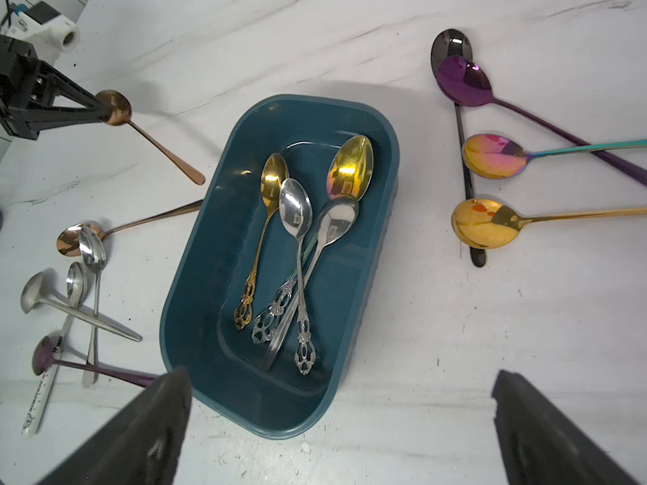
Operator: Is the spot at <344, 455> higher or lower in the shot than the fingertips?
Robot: Lower.
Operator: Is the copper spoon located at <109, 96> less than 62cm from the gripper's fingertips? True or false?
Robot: True.
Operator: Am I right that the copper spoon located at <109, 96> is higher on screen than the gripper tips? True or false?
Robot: True.
